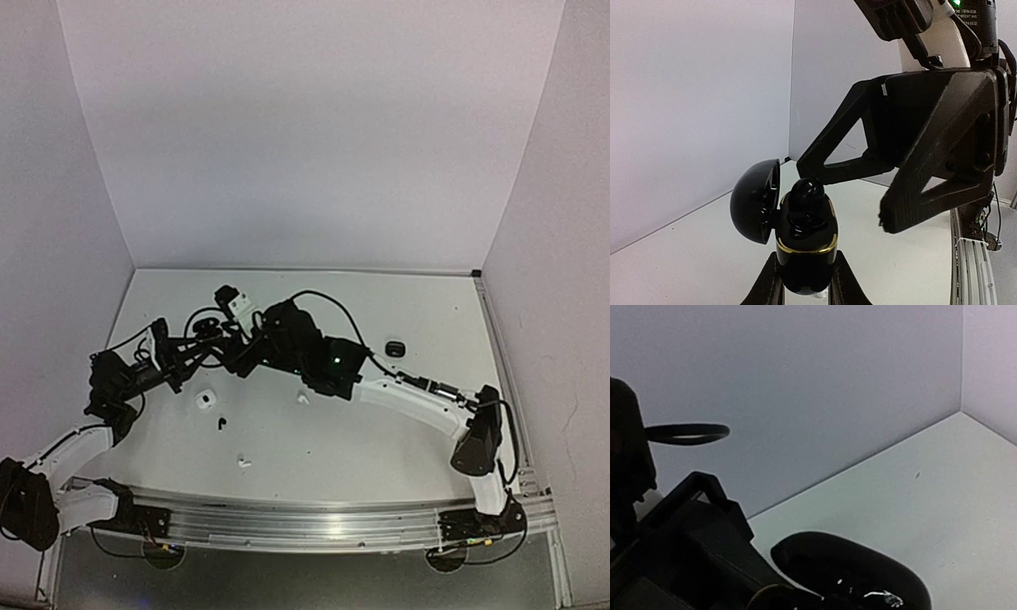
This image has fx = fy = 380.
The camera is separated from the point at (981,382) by 66.7 cm.
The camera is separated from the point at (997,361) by 60.5 cm.
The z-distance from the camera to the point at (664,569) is 15.2 cm.
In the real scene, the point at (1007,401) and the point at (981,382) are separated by 6.7 cm, point to point.
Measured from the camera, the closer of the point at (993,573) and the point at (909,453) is the point at (993,573).
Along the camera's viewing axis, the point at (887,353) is 59.0 cm out.
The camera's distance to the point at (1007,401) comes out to 62.6 cm.
